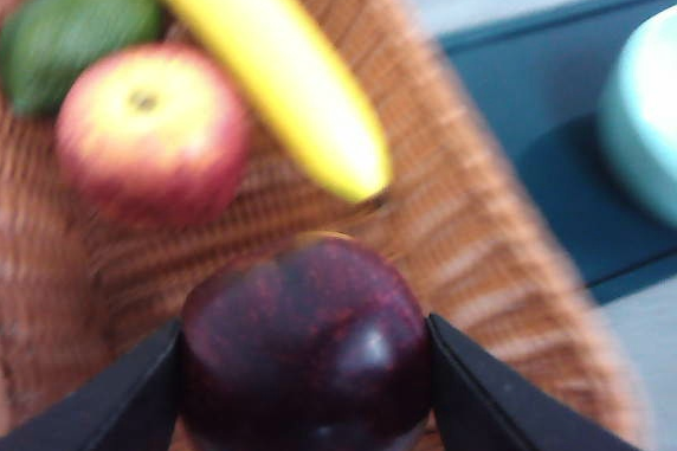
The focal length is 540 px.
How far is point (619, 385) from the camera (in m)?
0.173
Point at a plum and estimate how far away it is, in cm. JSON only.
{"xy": [305, 374], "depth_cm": 9.3}
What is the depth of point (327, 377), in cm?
9.3
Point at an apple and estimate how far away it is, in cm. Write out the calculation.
Position in the image: (150, 131)
Endpoints: (56, 127), (249, 137)
Size in the image = sqrt((249 - 56)**2 + (137 - 127)**2) = 193 px
True size ~ 6.8 cm
Depth = focal length * true size / size in the image = 540 * 6.8 / 193 = 19.0 cm
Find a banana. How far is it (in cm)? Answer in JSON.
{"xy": [264, 50], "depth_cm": 22.2}
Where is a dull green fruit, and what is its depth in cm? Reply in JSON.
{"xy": [72, 30], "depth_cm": 21.4}
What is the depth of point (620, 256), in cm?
25.7
